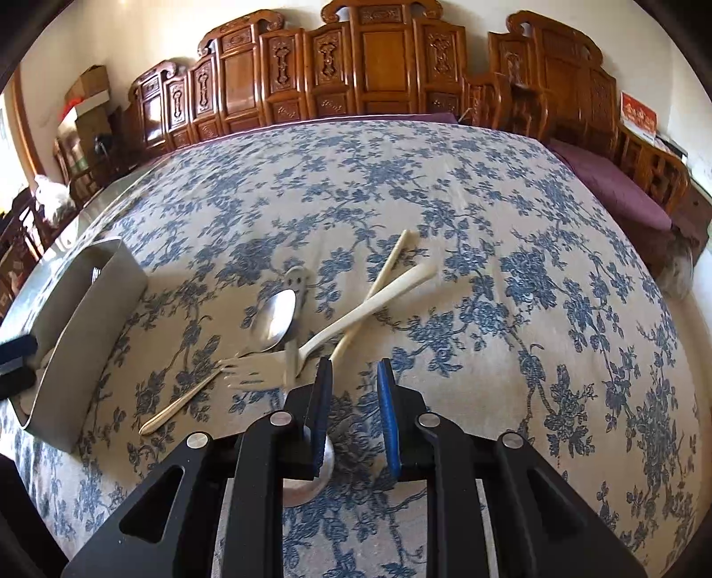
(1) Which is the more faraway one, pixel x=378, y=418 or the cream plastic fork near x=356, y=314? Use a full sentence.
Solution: Between pixel x=378, y=418 and the cream plastic fork near x=356, y=314, the more distant from the lens is the cream plastic fork near x=356, y=314.
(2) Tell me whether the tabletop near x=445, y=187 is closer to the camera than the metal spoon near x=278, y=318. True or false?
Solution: False
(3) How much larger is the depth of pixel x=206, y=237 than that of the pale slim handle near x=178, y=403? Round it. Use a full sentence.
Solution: In this image, pixel x=206, y=237 is behind the pale slim handle near x=178, y=403 by roughly 5 inches.
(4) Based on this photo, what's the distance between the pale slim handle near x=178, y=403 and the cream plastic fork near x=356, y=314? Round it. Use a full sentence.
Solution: The straight-line distance between the pale slim handle near x=178, y=403 and the cream plastic fork near x=356, y=314 is 5 inches.
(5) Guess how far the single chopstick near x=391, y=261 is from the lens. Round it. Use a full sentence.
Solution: The distance between the camera and the single chopstick near x=391, y=261 comes out to 8 inches.
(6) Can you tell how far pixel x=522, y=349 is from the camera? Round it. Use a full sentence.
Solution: In camera coordinates, pixel x=522, y=349 has a depth of 6 inches.
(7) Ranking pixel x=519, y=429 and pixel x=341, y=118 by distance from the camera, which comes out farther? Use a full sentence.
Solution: Of pixel x=519, y=429 and pixel x=341, y=118, the one sitting further away is pixel x=341, y=118.
